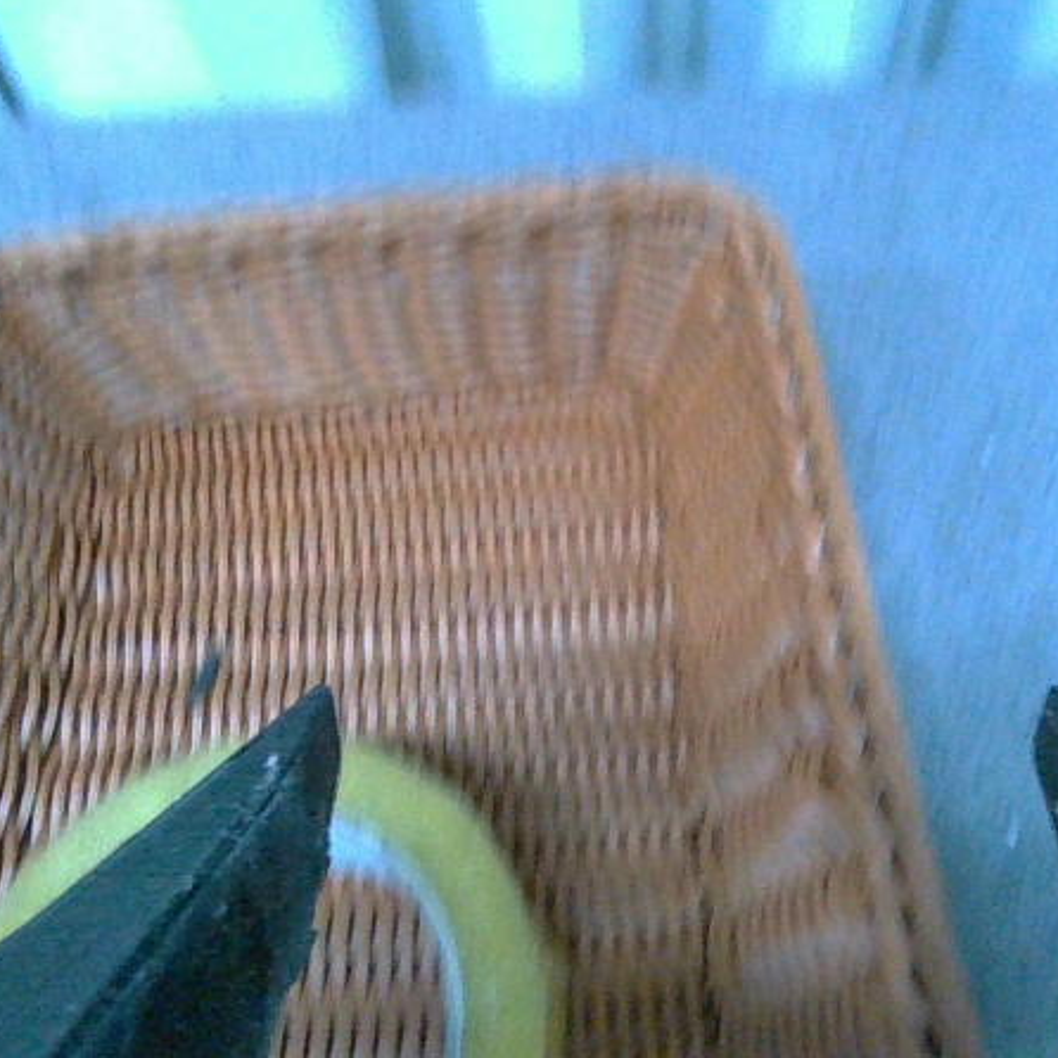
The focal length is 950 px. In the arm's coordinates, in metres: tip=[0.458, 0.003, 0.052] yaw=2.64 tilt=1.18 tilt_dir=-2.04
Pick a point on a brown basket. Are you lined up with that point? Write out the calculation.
Brown basket: pixel (477, 463)
Going straight down, the gripper lands at: (671, 981)
Gap right in the picture ≈ -0.053 m
Gap up in the picture ≈ 0.142 m
Picture right, in the arm's axes = (cos(yaw), sin(yaw)) = (cos(2.64), sin(2.64)) = (-0.877, 0.481)
Picture up, in the arm's axes = (-sin(yaw), cos(yaw)) = (-0.481, -0.877)
Move = gap right * picture right + gap up * picture up = -0.053 * (-0.877, 0.481) + 0.142 * (-0.481, -0.877) = (-0.022, -0.150) m
New position = tip + move = (0.458, 0.003) + (-0.022, -0.150) = (0.436, -0.147) m
Length of the move = sqrt((-0.022)^2 + (-0.150)^2) = 0.152 m
Lined up (within 0.02 m)? 0.152 >= 0.02, so no
